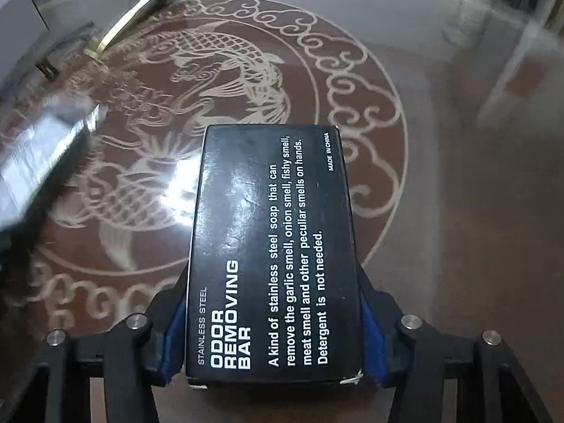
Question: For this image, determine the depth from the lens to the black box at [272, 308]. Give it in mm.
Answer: It's about 87 millimetres away.

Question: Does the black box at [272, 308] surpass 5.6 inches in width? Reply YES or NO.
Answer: NO

